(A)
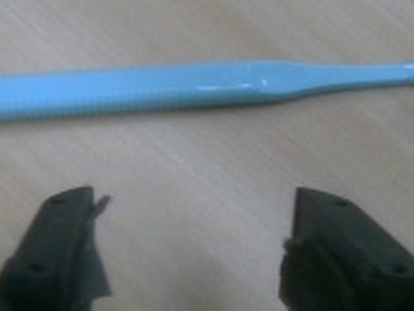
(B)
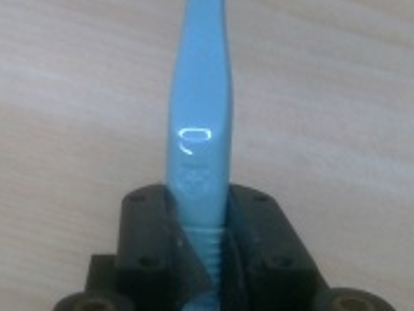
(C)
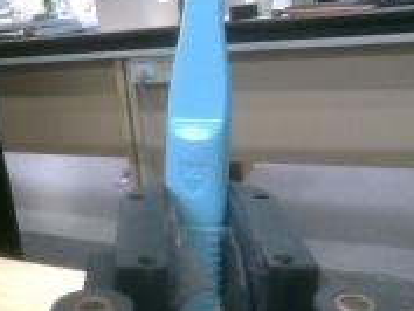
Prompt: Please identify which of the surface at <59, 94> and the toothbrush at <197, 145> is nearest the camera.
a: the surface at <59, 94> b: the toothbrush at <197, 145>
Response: b: the toothbrush at <197, 145>

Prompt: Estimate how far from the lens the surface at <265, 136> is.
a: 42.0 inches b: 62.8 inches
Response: b: 62.8 inches

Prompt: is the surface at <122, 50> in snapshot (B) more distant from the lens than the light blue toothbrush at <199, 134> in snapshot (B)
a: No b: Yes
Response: b: Yes

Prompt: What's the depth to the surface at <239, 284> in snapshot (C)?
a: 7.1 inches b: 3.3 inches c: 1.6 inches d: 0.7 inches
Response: b: 3.3 inches

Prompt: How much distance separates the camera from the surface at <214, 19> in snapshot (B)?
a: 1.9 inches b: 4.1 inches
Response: b: 4.1 inches

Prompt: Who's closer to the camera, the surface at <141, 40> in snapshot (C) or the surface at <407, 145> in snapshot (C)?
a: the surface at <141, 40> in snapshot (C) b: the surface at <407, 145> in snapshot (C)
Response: a: the surface at <141, 40> in snapshot (C)

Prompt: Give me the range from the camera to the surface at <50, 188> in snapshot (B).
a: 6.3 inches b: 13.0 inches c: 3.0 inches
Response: a: 6.3 inches

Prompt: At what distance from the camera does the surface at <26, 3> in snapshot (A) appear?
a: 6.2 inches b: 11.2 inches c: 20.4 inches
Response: a: 6.2 inches

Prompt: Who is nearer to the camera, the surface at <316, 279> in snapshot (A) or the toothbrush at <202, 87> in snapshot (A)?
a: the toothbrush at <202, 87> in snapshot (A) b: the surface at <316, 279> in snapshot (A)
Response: b: the surface at <316, 279> in snapshot (A)

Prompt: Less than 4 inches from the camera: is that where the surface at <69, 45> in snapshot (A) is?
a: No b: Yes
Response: a: No

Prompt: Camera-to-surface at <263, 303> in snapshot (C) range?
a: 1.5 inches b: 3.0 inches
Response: b: 3.0 inches

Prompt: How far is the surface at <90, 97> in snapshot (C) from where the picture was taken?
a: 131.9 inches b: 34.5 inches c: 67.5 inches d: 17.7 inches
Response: c: 67.5 inches

